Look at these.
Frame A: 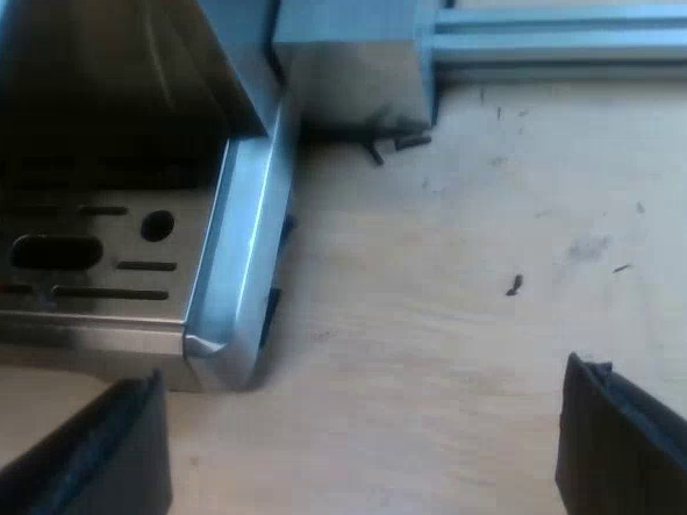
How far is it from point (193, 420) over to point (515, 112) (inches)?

~10.4 in

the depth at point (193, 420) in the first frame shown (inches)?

~15.8 in

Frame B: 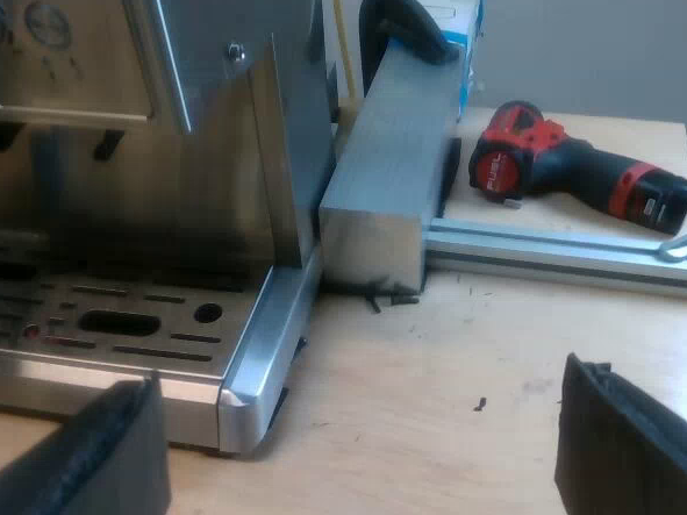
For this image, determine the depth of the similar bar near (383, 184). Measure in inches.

~21.8 in

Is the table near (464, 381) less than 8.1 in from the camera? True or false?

false

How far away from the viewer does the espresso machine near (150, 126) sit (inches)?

~14.5 in

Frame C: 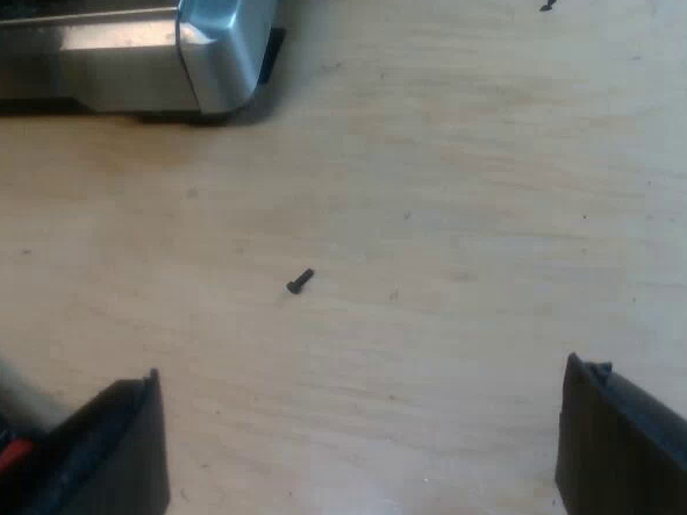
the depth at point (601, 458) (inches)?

~3.8 in

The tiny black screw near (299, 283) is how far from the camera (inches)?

~12.3 in

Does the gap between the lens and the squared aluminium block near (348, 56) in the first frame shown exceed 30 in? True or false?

false

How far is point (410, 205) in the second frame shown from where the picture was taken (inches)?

~21.0 in

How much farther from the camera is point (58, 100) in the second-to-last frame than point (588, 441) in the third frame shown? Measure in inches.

10.8 in

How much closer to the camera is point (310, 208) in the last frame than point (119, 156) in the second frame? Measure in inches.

6.2 in

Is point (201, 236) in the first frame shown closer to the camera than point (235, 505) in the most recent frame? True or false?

false

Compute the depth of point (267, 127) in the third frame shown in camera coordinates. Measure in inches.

~14.2 in

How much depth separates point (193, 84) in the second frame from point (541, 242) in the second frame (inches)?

~9.1 in

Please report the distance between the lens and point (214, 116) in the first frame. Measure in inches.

~15.4 in

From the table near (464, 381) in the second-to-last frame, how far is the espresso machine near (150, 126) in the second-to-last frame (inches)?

~10.9 in

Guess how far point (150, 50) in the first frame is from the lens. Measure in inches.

~13.8 in

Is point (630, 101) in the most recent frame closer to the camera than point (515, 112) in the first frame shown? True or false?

true

